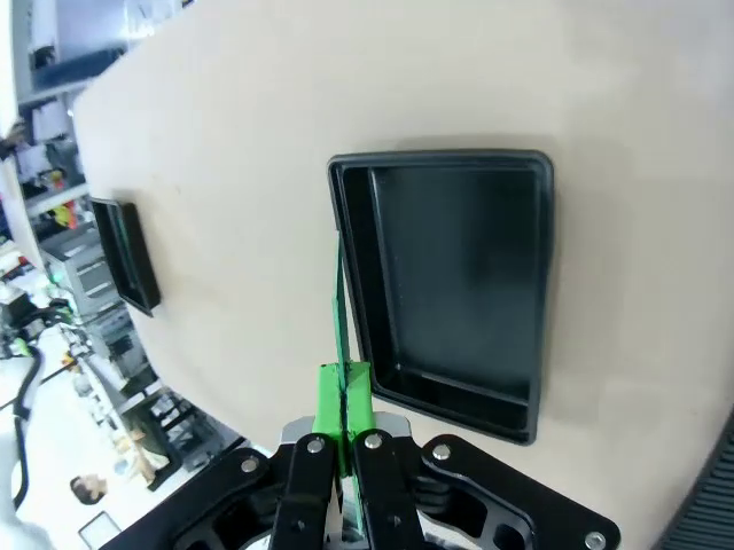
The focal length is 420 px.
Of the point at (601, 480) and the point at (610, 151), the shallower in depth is the point at (610, 151).
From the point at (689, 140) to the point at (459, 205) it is 141 millimetres.
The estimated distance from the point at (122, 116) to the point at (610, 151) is 553 millimetres.
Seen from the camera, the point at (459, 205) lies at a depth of 246 millimetres.
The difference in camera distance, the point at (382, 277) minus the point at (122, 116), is -155 millimetres.
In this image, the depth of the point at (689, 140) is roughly 152 millimetres.
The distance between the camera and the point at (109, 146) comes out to 513 millimetres.
